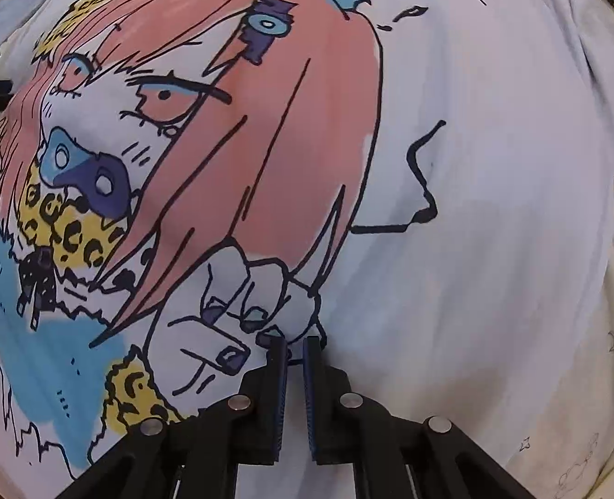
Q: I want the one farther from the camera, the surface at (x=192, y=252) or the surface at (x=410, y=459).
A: The surface at (x=192, y=252).
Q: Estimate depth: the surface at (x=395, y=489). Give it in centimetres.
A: 4.1cm.
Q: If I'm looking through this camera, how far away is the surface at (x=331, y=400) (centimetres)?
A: 7.8cm.
